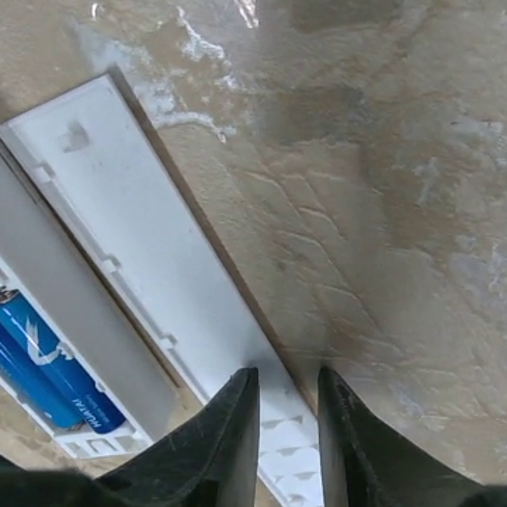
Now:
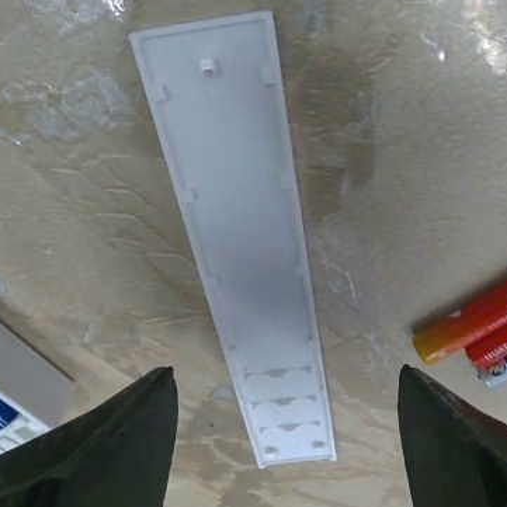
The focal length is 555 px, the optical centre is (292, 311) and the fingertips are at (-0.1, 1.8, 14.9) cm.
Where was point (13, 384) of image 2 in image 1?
[127, 389]
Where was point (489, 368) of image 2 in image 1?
out of view
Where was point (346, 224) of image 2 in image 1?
out of view
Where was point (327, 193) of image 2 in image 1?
out of view
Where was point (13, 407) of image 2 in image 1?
[123, 414]
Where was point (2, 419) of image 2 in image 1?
[109, 423]
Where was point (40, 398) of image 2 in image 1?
[148, 406]
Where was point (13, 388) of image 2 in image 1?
[126, 393]
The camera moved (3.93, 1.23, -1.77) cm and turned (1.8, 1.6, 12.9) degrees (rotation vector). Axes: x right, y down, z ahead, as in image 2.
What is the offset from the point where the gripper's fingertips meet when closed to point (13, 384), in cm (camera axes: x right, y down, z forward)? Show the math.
Match in image 1: (127, 389)
Lens distortion: small
Without the rotation = (127, 389) rotated by (-1.8, -1.6, -12.9) degrees = (133, 445)
Shift in x = 133 − 13 = 120 px
Pixels from centre = 133 − 292 = -159 px
Depth = (focal length × move right − pixels from centre × move ahead) ÷ shift = (555 × 3.93 − (-159) × (-1.77)) ÷ 120 = (2181.15 − 281.43) ÷ 120 = 1899.72 ÷ 120 = 15.8 cm
Right of the camera = (x − centre x) × depth ÷ focal length = (13 − 292) × 15.8 ÷ 555 = -7.9 cm
Down from the camera = (y − centre y) × depth ÷ focal length = (384 − 311) × 15.8 ÷ 555 = 2.1 cm
Offset = (right, down, depth) − fingertips = (-7.9, 2.1, 15.8) − (-0.1, 1.8, 14.9) = (-7.8, 0.3, 0.9) cm
If I closed now, would that point be between the fingertips? no
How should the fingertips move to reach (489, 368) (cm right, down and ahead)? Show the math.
Match in image 1: out of view, so can't triangulate
Depth ≈ 16.7 cm
Right of the camera = (x − centre x) × depth ÷ focal length = (489 − 292) × 16.7 ÷ 555 = 5.9 cm
Down from the camera = (y − centre y) × depth ÷ focal length = (368 − 311) × 16.7 ÷ 555 = 1.7 cm
Offset = (right, down, depth) − fingertips = (5.9, 1.7, 16.7) − (-0.1, 1.8, 14.9) = (6.0, -0.1, 1.8) cm
If I closed now, would that point be between the fingertips? no
